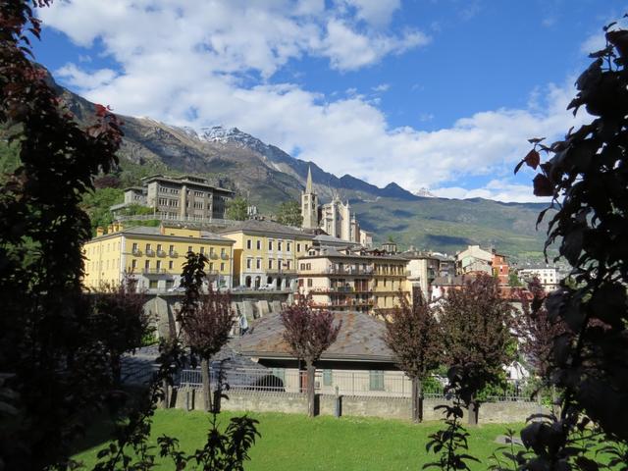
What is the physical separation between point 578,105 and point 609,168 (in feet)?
0.80

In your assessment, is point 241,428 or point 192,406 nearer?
point 241,428

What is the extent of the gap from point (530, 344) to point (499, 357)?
7.10ft

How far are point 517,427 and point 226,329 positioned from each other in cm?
1291

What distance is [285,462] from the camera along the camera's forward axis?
40.9 feet

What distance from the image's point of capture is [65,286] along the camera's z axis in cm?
297

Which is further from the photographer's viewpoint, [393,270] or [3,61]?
[393,270]

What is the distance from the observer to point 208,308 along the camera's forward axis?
20953 millimetres

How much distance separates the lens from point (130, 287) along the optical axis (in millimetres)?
28094

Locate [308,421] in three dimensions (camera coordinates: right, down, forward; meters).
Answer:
(-0.21, 7.36, 17.28)

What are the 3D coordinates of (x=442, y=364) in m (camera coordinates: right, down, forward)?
(5.90, 5.95, 20.12)

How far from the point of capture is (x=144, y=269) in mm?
48781

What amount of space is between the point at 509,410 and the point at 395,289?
4752cm

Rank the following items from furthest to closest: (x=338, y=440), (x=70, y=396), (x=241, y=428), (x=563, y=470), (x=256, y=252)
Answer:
(x=256, y=252) → (x=338, y=440) → (x=241, y=428) → (x=70, y=396) → (x=563, y=470)

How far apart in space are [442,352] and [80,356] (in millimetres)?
16730

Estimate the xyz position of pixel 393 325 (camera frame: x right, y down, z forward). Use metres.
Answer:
(3.37, 3.78, 18.41)

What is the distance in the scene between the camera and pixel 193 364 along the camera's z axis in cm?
445

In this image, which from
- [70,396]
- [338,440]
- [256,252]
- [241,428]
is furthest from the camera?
[256,252]

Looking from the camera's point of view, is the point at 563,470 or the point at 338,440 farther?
the point at 338,440

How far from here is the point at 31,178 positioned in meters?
2.94

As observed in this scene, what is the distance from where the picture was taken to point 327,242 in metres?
73.6

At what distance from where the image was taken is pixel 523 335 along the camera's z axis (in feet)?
62.2

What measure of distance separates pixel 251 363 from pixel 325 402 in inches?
340
